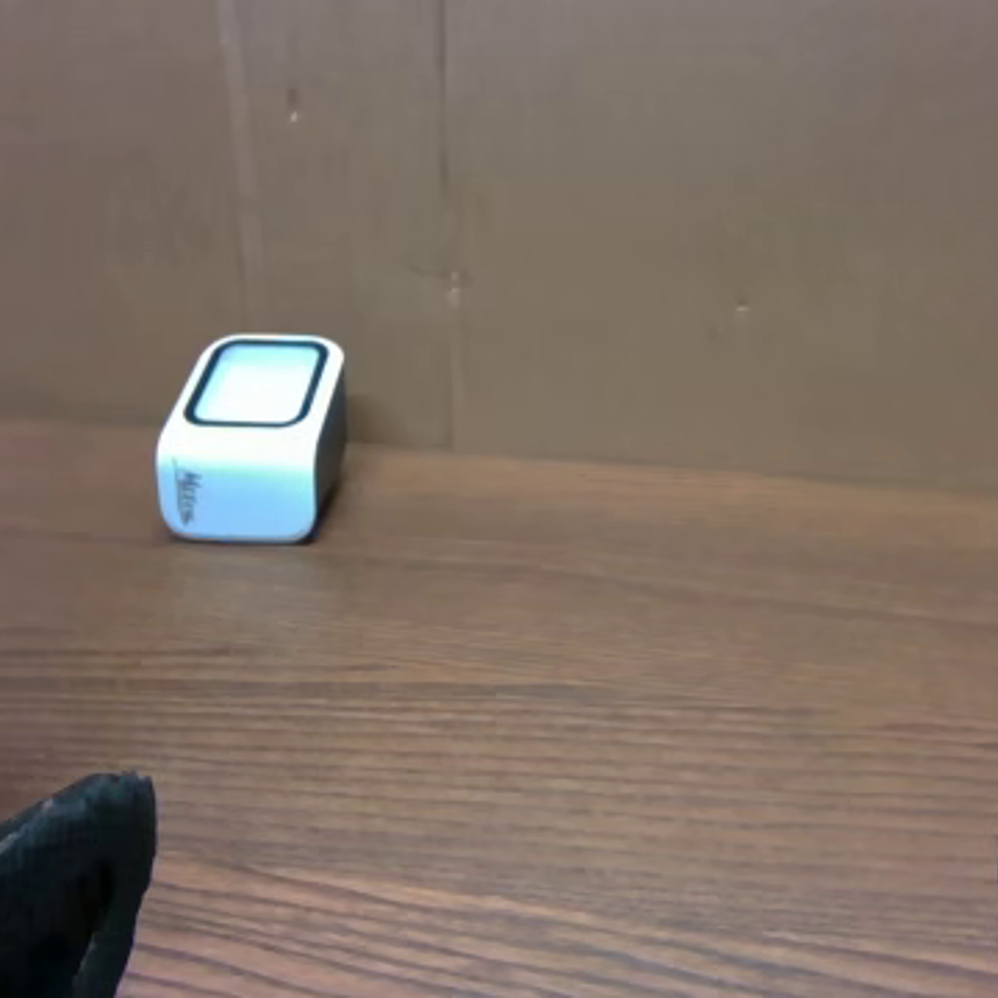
How far away is the small white barcode scanner at column 248, row 456 from the hand's fingertips?
About 0.440 metres
